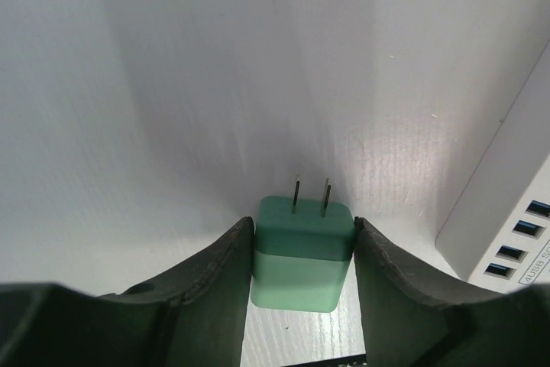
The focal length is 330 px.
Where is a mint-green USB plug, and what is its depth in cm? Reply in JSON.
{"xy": [304, 228], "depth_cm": 12.9}
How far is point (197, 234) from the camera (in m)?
0.155
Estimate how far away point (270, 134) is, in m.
0.139
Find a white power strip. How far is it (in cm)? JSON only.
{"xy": [538, 214], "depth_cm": 13.1}
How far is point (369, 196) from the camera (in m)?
0.154
